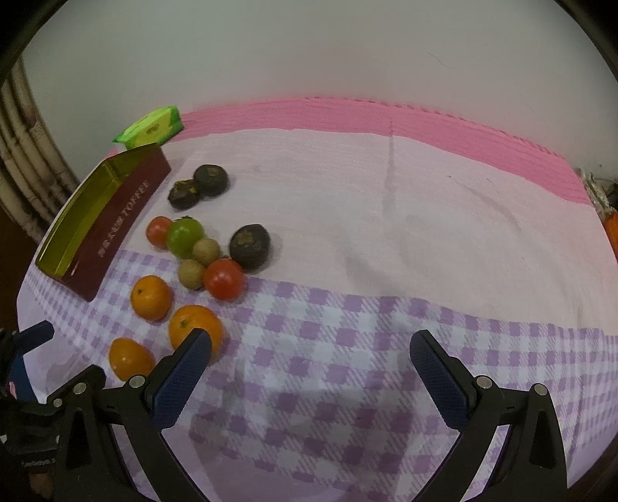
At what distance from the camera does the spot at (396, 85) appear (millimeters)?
328
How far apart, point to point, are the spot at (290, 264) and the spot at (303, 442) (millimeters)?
133
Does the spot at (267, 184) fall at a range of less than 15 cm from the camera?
no
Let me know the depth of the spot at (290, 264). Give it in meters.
0.190
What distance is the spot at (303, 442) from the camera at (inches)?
4.7
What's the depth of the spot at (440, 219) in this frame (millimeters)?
202
